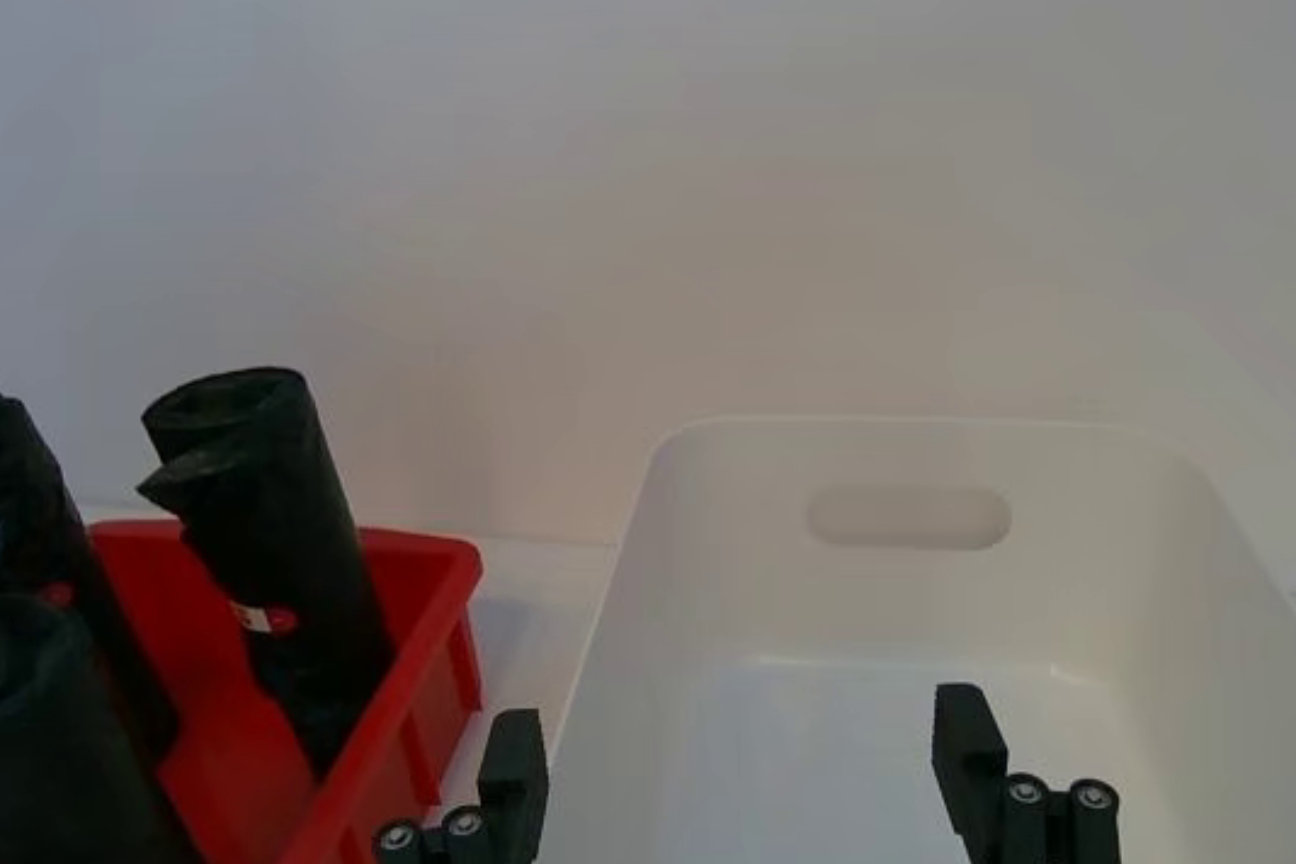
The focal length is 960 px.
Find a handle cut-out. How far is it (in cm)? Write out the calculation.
Location: (911, 518)
Opposite edges: (806, 516), (1010, 516)
Apparent span = 1010 - 806 = 204 px
Physical span ~ 7.7 cm
Distance = focal length * physical span / apparent span = 960 * 7.7 / 204 = 36.2 cm
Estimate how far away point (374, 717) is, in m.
0.304
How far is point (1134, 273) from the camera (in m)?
0.375
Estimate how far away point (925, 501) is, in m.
0.367
